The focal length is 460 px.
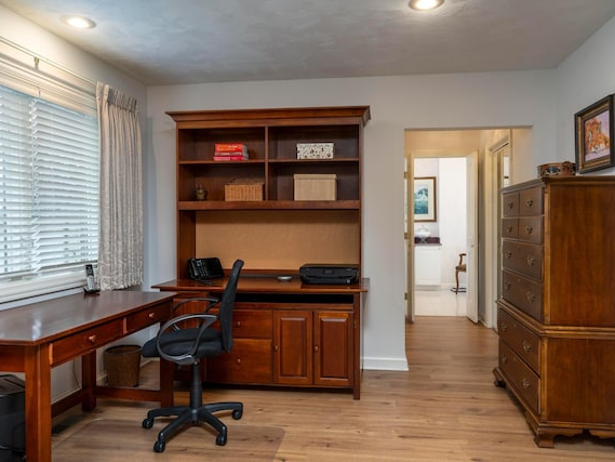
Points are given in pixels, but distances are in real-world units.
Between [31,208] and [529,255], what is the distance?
3.09 metres

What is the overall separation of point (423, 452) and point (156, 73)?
3.41 metres

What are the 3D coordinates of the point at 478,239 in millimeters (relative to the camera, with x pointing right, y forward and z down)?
(2110, 5672, 107)

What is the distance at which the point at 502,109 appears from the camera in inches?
150

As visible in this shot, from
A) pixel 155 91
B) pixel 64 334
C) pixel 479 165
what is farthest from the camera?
pixel 479 165

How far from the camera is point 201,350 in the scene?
8.54 feet

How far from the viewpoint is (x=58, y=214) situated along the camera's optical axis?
10.1ft

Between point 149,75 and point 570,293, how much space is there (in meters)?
3.50

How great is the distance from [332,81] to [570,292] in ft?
8.09

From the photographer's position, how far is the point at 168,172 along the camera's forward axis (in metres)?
4.15

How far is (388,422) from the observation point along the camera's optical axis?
2.90m

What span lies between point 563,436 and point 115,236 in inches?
129

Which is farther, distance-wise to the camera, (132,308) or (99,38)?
(99,38)

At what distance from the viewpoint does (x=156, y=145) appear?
415 centimetres

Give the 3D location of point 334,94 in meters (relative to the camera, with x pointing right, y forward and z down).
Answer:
(0.23, 3.94, -1.18)

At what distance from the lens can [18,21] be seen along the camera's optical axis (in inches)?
105

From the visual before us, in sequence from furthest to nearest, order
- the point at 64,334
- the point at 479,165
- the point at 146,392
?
1. the point at 479,165
2. the point at 146,392
3. the point at 64,334

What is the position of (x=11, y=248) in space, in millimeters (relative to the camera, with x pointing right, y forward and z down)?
(-1740, 2645, 102)

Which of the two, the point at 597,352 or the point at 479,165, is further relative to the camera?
the point at 479,165

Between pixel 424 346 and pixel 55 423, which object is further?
pixel 424 346

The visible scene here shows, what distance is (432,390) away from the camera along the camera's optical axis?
345 cm

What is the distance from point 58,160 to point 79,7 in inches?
39.6

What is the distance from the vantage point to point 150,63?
3.54 m
